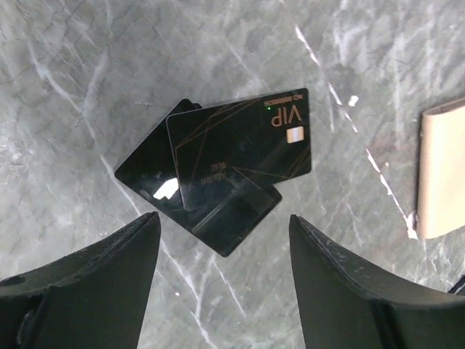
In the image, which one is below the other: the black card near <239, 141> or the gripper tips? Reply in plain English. In the image, the gripper tips are below the black card near <239, 141>.
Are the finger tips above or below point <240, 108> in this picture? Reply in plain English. The finger tips appear below point <240, 108> in the picture.
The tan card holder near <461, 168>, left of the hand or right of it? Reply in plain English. In this image, the tan card holder near <461, 168> sits on the gripper's right.
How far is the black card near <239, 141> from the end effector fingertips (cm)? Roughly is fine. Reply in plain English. Measured from the fingertips, the black card near <239, 141> is 6 cm away.
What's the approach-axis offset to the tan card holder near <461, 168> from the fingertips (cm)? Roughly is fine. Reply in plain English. The approach depth from the fingertips to the tan card holder near <461, 168> is about 9 cm.
